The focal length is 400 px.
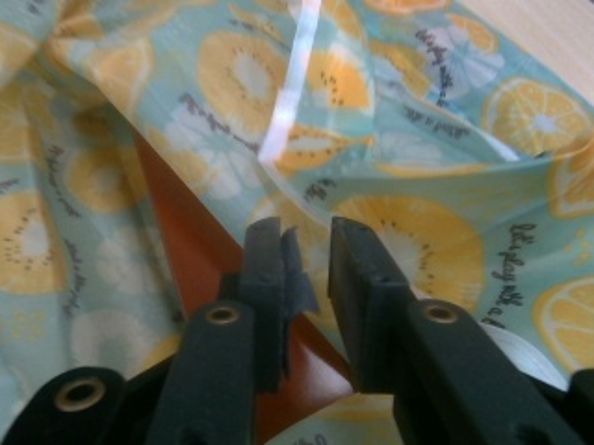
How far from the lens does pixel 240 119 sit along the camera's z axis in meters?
0.148

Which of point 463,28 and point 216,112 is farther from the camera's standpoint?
point 463,28

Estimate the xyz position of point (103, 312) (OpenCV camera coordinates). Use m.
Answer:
(-0.090, 0.042, 0.180)

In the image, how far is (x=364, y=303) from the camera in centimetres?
7.6

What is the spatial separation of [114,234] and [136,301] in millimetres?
37

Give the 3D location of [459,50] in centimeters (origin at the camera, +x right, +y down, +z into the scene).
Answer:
(8.2, -8.7, 21.0)

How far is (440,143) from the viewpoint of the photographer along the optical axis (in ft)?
0.635

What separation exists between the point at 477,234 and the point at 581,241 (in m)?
0.034

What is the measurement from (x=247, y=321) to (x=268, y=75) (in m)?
0.130

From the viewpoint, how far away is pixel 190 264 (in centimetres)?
15.0

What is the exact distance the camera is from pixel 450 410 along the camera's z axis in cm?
5.2

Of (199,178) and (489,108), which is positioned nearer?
(199,178)

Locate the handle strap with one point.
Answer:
[288,84]

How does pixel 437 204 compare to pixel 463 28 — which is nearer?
pixel 437 204

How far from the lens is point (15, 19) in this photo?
158mm

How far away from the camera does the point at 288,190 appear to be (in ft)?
0.471

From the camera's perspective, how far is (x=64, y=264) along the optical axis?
0.574ft

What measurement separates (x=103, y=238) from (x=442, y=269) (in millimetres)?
159
